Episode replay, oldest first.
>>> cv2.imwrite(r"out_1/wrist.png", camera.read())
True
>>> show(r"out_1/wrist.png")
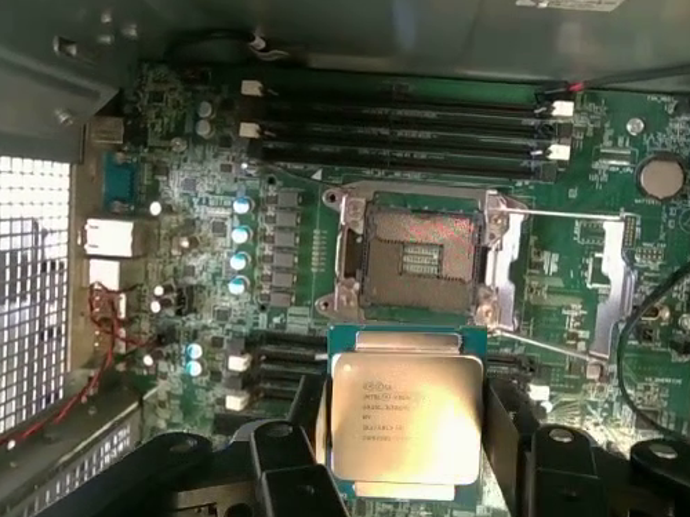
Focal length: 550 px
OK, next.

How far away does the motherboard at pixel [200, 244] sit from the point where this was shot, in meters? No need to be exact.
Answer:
about 0.29m
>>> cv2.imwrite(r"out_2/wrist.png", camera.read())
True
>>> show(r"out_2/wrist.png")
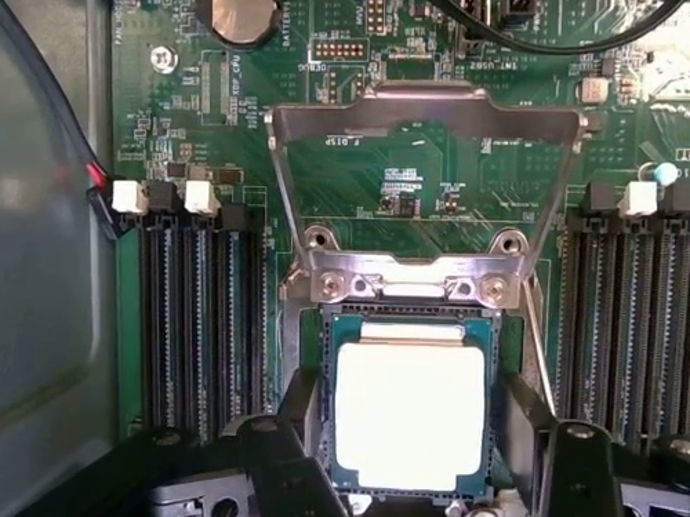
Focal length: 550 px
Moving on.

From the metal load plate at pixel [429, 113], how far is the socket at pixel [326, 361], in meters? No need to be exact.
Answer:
about 0.08m
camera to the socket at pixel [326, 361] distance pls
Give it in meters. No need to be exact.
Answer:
about 0.16m
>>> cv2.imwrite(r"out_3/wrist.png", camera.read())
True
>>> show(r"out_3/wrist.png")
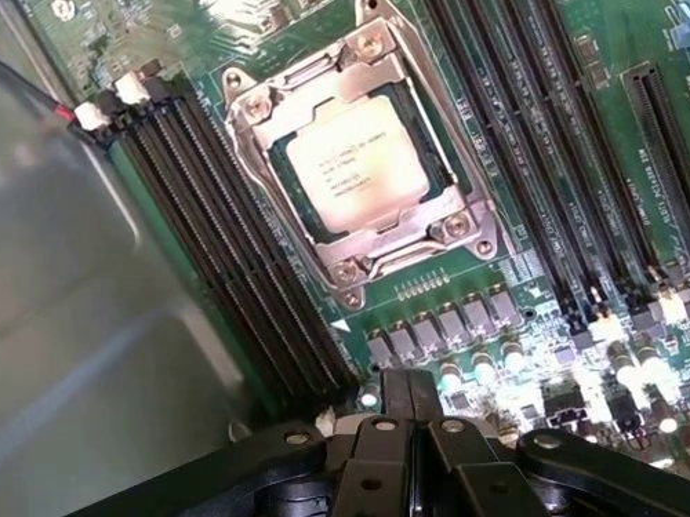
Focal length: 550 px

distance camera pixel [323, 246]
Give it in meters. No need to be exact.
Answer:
about 0.21m
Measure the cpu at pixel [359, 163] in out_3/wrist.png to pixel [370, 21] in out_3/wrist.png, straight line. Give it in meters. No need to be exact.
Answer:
about 0.05m
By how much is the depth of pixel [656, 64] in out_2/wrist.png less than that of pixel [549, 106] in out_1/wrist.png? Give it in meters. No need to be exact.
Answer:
0.10m
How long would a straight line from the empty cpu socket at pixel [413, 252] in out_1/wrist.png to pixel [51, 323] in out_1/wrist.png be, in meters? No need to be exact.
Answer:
about 0.17m
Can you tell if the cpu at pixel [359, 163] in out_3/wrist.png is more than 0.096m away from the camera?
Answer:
yes
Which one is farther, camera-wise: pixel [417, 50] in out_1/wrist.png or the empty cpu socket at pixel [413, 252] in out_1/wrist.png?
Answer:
the empty cpu socket at pixel [413, 252] in out_1/wrist.png
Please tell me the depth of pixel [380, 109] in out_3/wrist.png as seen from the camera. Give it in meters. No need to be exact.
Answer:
about 0.19m
